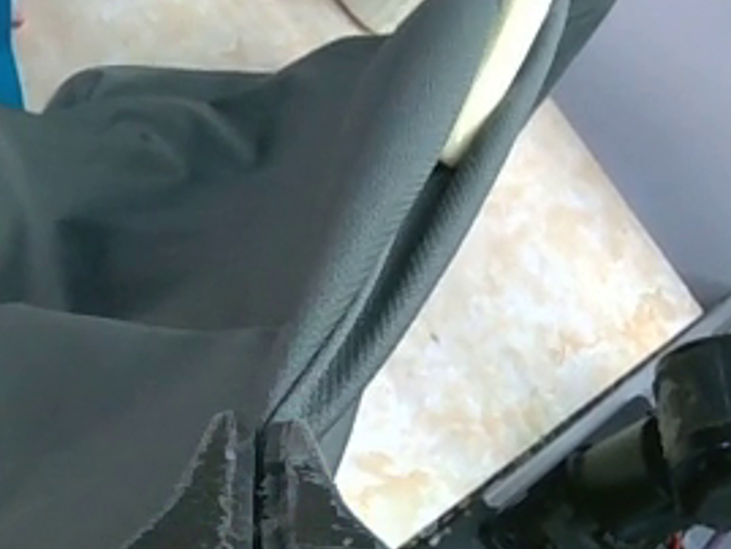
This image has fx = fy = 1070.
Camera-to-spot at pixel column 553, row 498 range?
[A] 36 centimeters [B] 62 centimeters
B
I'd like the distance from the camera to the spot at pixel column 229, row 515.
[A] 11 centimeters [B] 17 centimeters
A
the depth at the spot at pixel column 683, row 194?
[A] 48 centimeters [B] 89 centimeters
B
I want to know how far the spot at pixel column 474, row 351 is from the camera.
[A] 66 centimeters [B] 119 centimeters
A
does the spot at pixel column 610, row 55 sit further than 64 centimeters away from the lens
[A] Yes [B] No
A
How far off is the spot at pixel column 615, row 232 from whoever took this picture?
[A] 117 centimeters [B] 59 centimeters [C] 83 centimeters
C
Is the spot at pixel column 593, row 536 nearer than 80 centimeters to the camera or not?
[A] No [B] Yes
B
